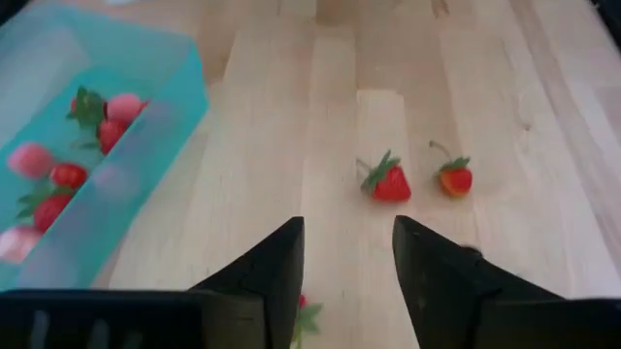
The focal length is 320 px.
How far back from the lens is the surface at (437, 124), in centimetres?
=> 30.4
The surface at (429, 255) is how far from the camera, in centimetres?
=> 7.4
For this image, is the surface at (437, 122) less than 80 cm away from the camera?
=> yes
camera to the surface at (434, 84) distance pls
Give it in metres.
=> 0.328
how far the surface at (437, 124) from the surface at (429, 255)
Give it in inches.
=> 10.2
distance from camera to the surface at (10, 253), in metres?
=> 0.225
